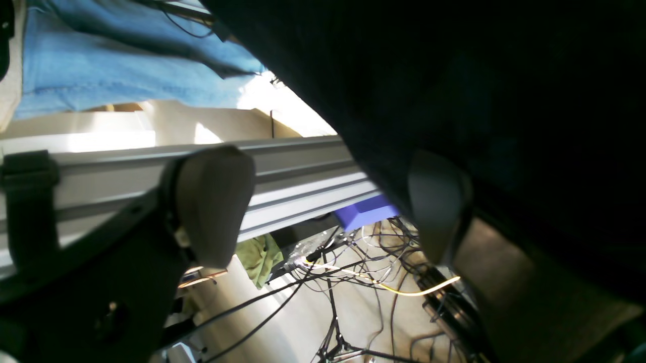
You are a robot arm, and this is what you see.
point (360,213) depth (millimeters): 369
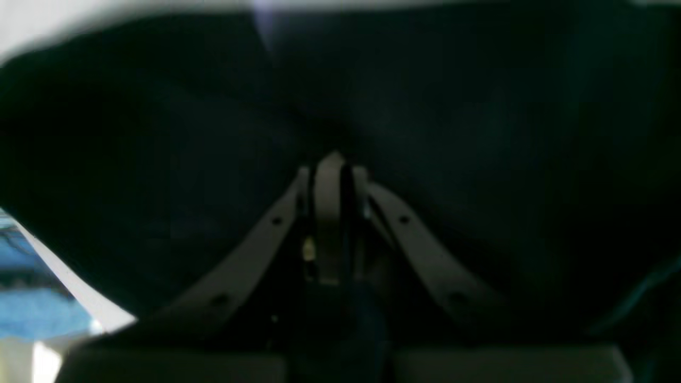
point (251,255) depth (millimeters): 67
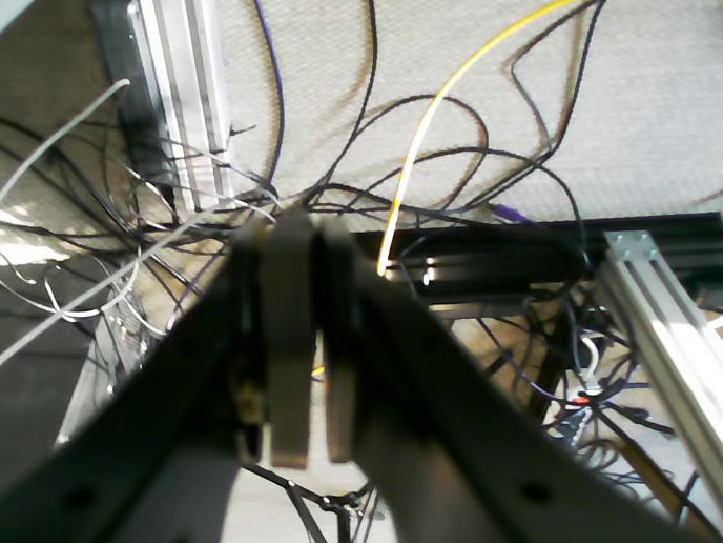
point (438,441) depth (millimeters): 68
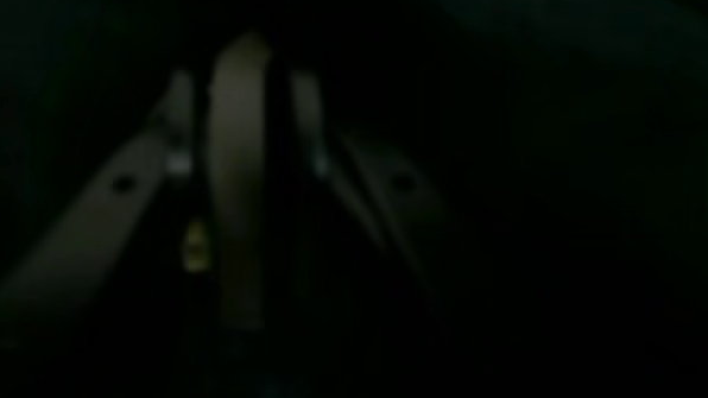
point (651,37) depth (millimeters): 110
